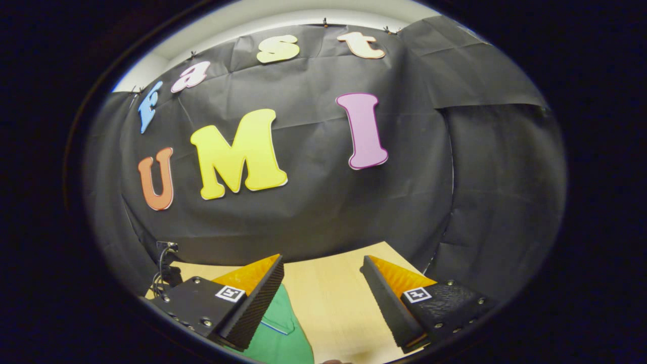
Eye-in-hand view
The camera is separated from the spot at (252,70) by 46.9 centimeters.
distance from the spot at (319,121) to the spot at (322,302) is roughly 63.2 centimeters
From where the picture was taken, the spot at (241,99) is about 47.5 centimeters away.
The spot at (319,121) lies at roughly 51.4 centimeters from the camera.
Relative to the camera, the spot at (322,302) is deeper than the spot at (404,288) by 26.6 centimeters.
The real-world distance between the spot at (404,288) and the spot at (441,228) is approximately 80.0 centimeters.
